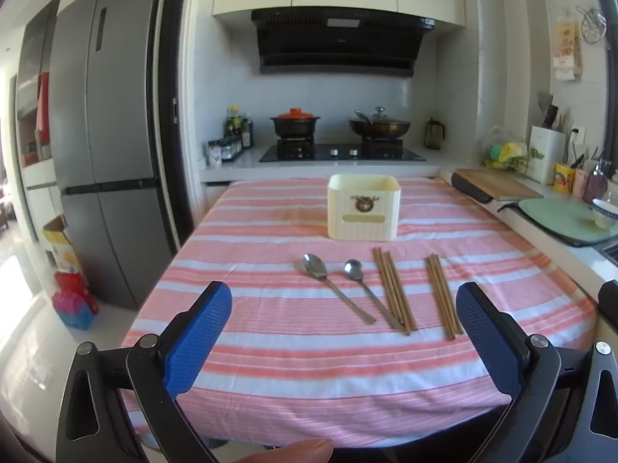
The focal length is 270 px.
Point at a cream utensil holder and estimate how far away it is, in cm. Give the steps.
Pixel: (363, 203)
Endpoints: (327, 206), (399, 209)
Apparent size = √((399 - 327)² + (209 - 206)²) = 72 px
True size ≈ 15.8 cm
Depth = focal length × true size / apparent size = 270 × 15.8 / 72 = 59.2 cm
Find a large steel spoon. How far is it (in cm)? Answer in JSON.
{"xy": [313, 264], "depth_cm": 49.6}
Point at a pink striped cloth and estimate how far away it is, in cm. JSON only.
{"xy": [293, 368], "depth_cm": 29.4}
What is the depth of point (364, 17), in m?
1.015
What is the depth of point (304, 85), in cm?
144.3
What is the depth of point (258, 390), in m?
0.256
